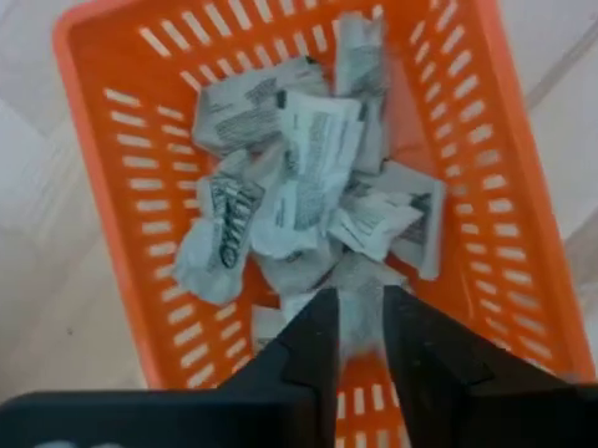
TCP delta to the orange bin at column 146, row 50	65 mm to the left / 65 mm up / 40 mm forward
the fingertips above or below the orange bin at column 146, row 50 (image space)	below
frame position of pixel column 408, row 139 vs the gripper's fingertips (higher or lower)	higher
